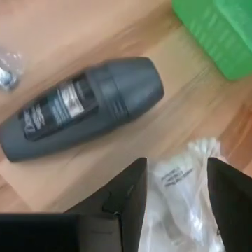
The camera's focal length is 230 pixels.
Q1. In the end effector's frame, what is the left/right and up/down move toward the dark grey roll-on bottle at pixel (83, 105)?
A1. 5.6 cm to the left and 2.1 cm up to line up with the dark grey roll-on bottle at pixel (83, 105).

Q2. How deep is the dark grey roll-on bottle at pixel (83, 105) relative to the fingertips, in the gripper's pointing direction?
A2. 3.7 cm or so.

